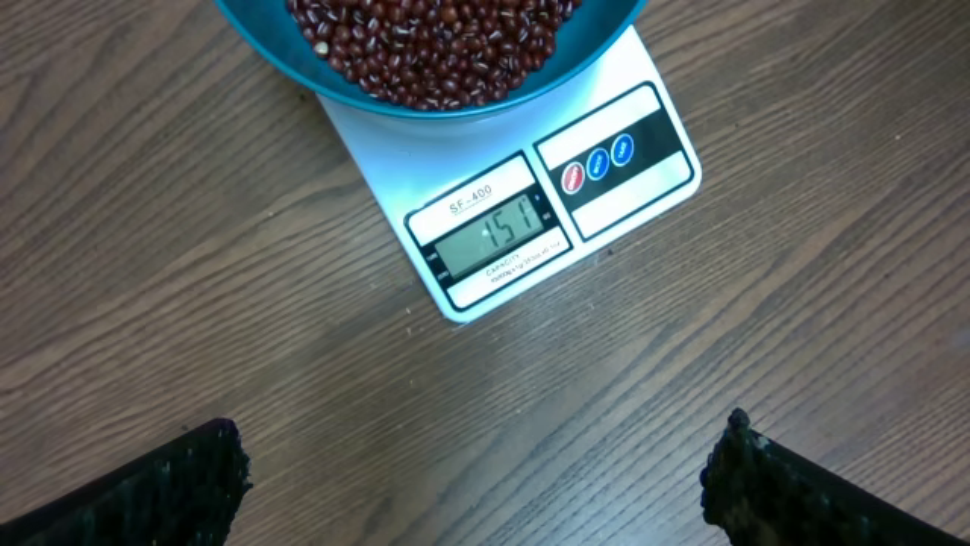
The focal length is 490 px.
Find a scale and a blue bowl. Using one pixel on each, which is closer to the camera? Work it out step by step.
Scale: at (513, 188), depth ≈ 24.2 cm
Blue bowl: at (270, 43), depth ≈ 16.9 cm
Comparison: 16.9 < 24.2
Closer: blue bowl
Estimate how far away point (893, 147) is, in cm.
27.1
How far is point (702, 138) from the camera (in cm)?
26.5
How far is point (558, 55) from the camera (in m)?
0.211
